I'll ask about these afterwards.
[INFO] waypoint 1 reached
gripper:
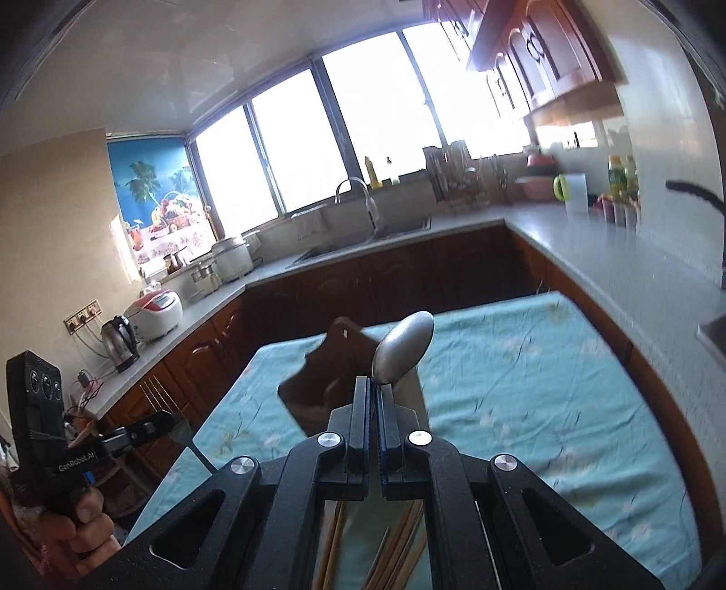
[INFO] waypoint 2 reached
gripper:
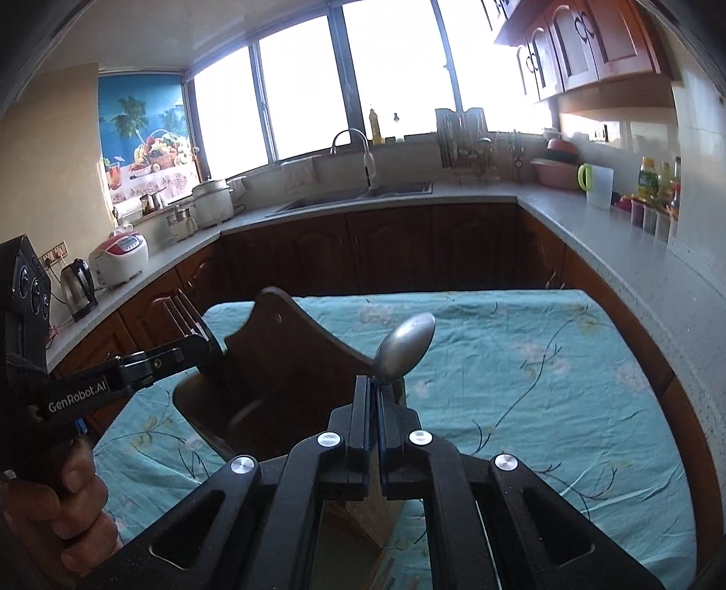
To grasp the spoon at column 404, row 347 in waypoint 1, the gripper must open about 18mm.
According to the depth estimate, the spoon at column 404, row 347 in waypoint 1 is 114mm from the camera.
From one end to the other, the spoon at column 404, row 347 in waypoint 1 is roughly 38mm.
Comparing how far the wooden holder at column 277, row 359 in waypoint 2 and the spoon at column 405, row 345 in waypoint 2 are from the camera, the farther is the wooden holder.
